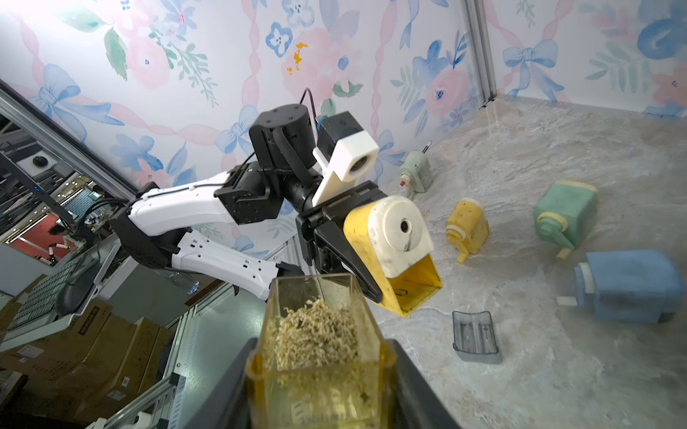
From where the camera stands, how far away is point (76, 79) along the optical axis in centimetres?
52.2

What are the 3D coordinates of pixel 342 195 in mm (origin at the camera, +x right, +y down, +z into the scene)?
(15, -19, 256)

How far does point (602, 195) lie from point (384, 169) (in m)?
0.513

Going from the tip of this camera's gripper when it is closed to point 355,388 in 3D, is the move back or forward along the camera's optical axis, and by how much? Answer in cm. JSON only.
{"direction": "back", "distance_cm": 2.5}

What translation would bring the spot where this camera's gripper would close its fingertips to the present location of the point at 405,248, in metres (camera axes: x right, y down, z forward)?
(0.056, -0.028, 0.081)

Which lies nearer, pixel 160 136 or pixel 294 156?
pixel 294 156

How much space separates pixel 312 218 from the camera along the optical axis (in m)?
0.241

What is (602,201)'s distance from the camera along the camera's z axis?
40.1cm

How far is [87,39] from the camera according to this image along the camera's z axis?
1.619 ft

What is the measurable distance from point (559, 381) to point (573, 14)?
627 mm

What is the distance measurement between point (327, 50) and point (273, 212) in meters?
0.473

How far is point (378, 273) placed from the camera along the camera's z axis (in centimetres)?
19.3

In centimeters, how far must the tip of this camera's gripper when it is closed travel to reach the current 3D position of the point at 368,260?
10.9

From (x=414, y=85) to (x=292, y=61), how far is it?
361mm

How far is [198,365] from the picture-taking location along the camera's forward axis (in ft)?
2.283

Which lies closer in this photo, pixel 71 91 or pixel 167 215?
pixel 167 215

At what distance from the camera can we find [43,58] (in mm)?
494

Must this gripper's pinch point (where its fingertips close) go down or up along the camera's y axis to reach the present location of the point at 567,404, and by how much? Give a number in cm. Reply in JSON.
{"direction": "down", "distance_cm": 16.2}

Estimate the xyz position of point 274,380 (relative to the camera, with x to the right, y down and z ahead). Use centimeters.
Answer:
(-1.5, 4.3, 6.7)

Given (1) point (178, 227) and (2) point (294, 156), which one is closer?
(2) point (294, 156)

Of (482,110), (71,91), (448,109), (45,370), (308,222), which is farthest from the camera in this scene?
(45,370)

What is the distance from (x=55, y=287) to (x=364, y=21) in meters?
0.902

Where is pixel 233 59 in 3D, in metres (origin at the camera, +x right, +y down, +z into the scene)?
(-0.225, -0.342, 0.568)

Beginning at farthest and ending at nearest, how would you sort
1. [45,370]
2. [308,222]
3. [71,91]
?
[45,370], [71,91], [308,222]

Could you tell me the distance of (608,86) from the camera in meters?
0.496

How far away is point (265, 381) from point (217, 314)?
0.865 meters

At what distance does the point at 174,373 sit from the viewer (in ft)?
2.296
